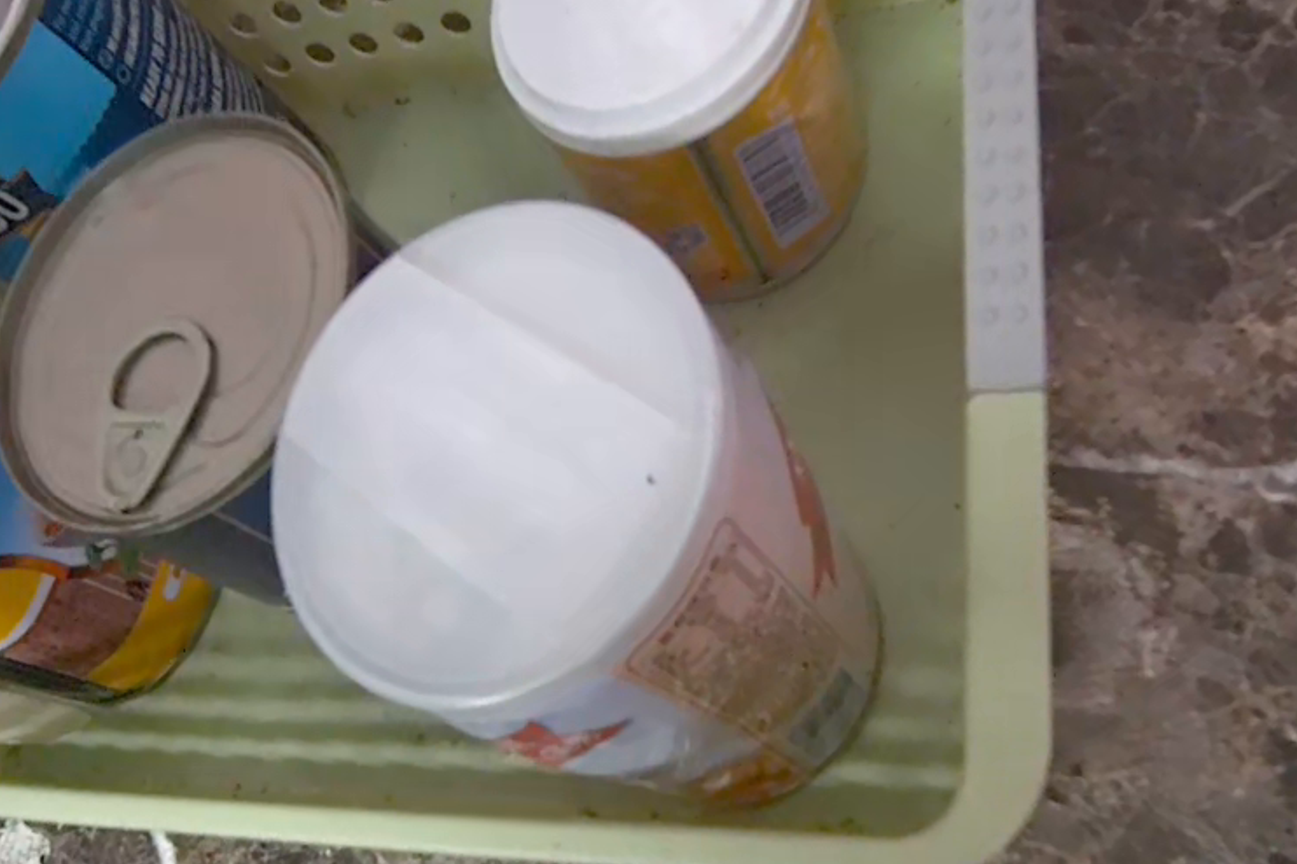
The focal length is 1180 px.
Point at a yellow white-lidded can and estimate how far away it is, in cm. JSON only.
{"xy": [658, 13], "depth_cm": 22.5}
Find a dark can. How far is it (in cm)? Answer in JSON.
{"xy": [203, 252], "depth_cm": 20.1}
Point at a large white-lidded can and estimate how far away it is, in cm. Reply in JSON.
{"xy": [565, 558], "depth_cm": 14.5}
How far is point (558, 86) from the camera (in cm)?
22.9
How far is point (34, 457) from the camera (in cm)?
20.1
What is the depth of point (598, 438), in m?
0.145
